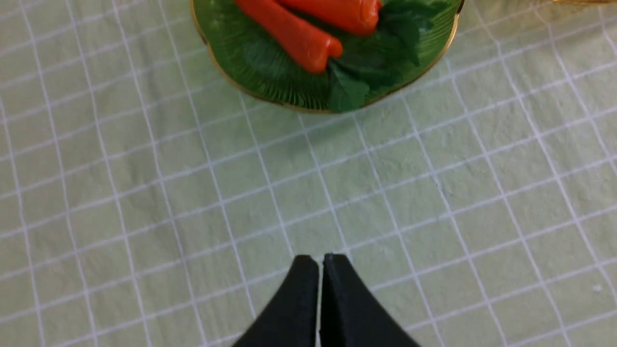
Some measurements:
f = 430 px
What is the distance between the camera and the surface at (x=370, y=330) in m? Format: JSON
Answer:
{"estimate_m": 0.079}
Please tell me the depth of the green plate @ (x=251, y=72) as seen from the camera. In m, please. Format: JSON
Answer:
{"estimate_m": 0.396}
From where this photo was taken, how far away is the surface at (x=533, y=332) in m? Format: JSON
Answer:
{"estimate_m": 0.353}
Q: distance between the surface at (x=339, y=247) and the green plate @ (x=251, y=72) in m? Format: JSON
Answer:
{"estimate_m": 0.177}
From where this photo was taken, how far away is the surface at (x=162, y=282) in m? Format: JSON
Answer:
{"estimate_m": 0.395}
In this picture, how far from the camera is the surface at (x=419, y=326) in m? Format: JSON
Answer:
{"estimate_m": 0.364}
